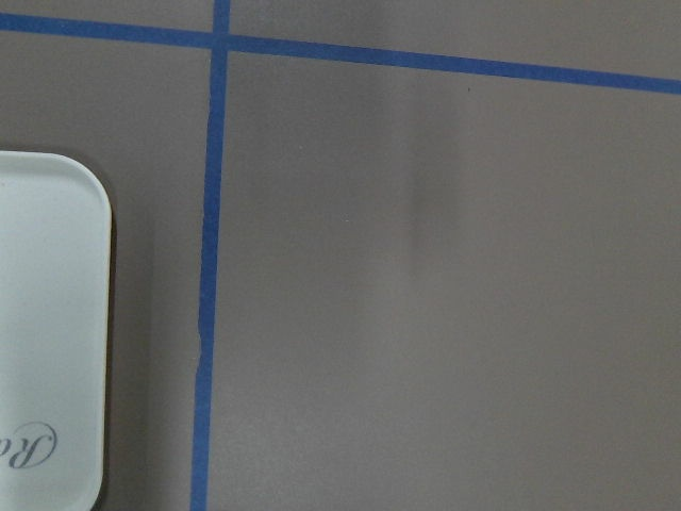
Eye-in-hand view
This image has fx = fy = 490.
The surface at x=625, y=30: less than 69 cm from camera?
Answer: yes
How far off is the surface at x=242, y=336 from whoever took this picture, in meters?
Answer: 0.310 m
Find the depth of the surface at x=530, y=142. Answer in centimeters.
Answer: 33.3 cm
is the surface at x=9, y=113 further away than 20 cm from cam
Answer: yes
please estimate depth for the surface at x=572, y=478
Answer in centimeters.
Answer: 34.1 cm
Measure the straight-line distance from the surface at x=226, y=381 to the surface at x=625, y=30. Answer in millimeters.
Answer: 361 mm
